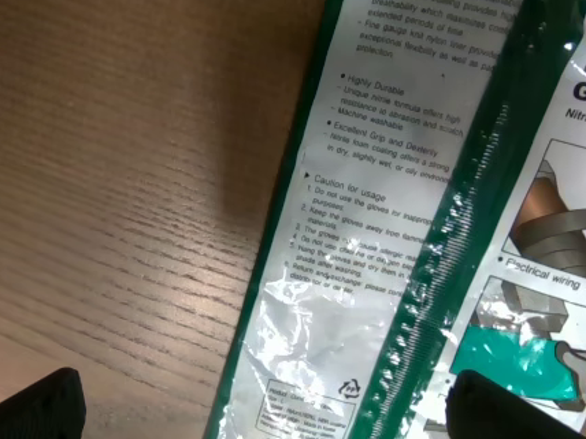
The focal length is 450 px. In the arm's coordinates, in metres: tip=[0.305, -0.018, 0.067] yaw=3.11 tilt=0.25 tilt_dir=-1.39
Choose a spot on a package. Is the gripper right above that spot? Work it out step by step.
Package: pixel (482, 204)
Going straight down, the gripper lands at: (270, 292)
Offset right in the picture ≈ 0.068 m
Offset up in the picture ≈ 0.034 m
Picture right, in the arm's axes = (cos(yaw), sin(yaw)) = (cos(3.11), sin(3.11)) = (-1.000, 0.032)
Picture up, in the arm's axes = (-sin(yaw), cos(yaw)) = (-0.032, -1.000)
Move = offset right × picture right + offset up × picture up = 0.068 × (-1.000, 0.032) + 0.034 × (-0.032, -1.000) = (-0.069, -0.032) m
New position = tip + move = (0.305, -0.018) + (-0.069, -0.032) = (0.236, -0.050) m
Length of the move = √((-0.069)² + (-0.032)²) = 0.076 m
Lined up (within 0.02 m)? 0.076 ≥ 0.02, so no
